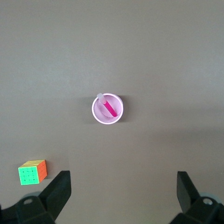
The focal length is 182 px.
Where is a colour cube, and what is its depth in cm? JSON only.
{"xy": [32, 171], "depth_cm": 57.8}
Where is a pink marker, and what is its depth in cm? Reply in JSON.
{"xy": [110, 108], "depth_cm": 56.7}
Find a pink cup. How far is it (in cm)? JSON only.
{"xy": [117, 119], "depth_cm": 52.7}
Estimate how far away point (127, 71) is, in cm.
60.6
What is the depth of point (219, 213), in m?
0.098
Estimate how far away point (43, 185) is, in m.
0.649
